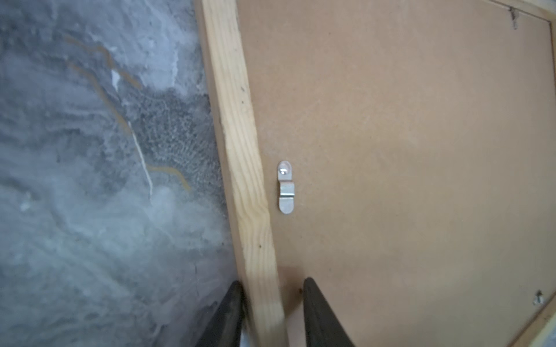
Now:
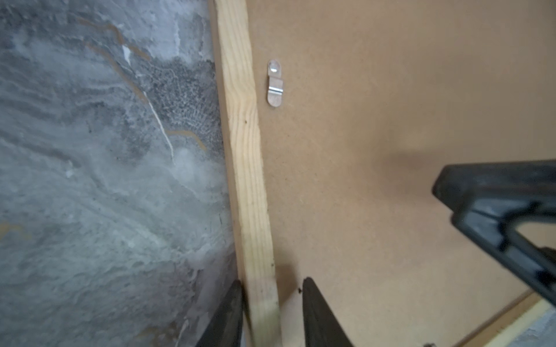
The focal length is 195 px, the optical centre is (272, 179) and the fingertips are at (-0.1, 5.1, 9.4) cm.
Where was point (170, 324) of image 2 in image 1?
out of view
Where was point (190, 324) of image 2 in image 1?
out of view
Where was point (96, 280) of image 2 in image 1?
[37, 334]
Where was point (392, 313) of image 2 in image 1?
out of view
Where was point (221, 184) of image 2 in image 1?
[202, 228]
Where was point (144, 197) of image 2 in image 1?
[111, 238]
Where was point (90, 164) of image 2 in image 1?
[52, 197]
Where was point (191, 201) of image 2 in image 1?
[165, 246]
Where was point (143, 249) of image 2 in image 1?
[100, 298]
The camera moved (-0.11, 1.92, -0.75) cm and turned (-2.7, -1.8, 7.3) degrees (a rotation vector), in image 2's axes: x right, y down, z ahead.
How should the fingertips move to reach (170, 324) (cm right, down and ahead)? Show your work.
Match in image 1: out of view, so can't triangulate
Depth by eye ≈ 9.3 cm
Right of the camera ≈ -4.8 cm
Down from the camera ≈ 6.4 cm
Offset = (right, down, depth) − fingertips = (-4.8, 6.4, 9.3) − (-0.1, 5.1, 9.4) = (-4.7, 1.3, -0.1) cm
Between the fingers? maybe
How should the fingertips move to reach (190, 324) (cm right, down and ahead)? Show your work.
Match in image 1: out of view, so can't triangulate
Depth by eye ≈ 9.6 cm
Right of the camera ≈ -4.0 cm
Down from the camera ≈ 6.7 cm
Offset = (right, down, depth) − fingertips = (-4.0, 6.7, 9.6) − (-0.1, 5.1, 9.4) = (-3.9, 1.6, 0.2) cm
Between the fingers? maybe
